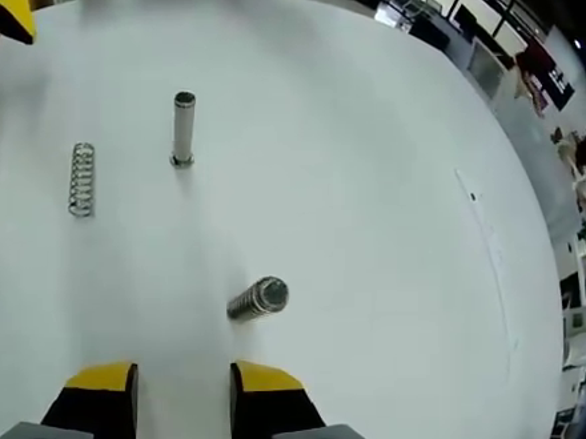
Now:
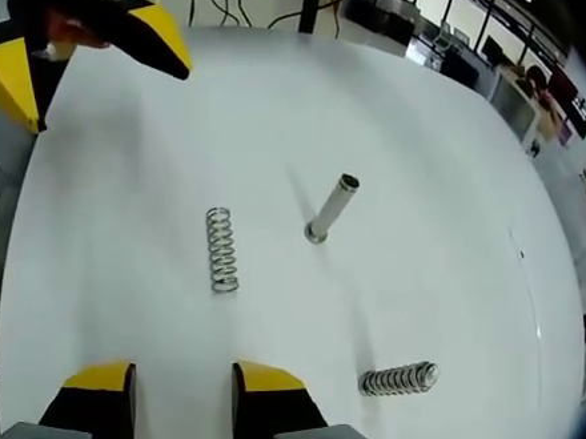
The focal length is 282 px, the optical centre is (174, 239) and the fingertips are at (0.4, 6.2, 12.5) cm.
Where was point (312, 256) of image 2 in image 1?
[177, 181]
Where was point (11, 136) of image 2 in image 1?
out of view
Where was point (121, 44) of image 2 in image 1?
out of view
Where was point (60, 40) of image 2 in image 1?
out of view
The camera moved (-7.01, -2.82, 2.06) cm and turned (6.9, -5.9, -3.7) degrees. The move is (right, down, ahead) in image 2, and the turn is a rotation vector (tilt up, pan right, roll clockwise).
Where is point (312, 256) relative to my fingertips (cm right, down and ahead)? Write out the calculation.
Match in image 1: (177, 181)
Lens distortion: too large to triangulate
Depth by eye ≈ 17.1 cm
Right of the camera ≈ 9.1 cm
Down from the camera ≈ 1.1 cm
Offset = (right, down, depth) - fingertips = (9.1, 1.1, 17.1) - (0.4, 6.2, 12.5) = (8.7, -5.1, 4.6) cm
Between the fingers? no
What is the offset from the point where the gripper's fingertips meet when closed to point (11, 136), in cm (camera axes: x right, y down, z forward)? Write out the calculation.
Match in image 1: out of view, so can't triangulate
Depth by eye ≈ 22.6 cm
Right of the camera ≈ -15.8 cm
Down from the camera ≈ -10.0 cm
Offset = (right, down, depth) - fingertips = (-15.8, -10.0, 22.6) - (0.4, 6.2, 12.5) = (-16.2, -16.2, 10.1) cm
Between the fingers? no
